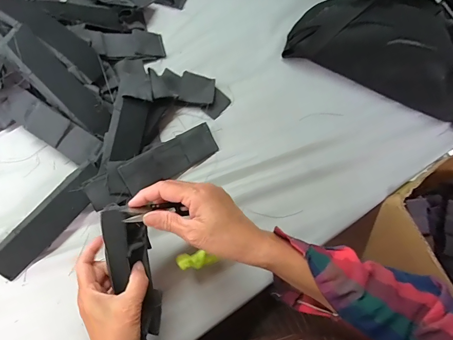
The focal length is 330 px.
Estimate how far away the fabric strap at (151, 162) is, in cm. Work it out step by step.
Edge pixels: (86, 195), (214, 138)
Physical span ≈ 19.4 cm
Apparent span = √((214 - 86)² + (195 - 138)²) = 140 px
Depth = focal length · physical span / apparent span = 330 · 19.4 / 140 = 45.7 cm
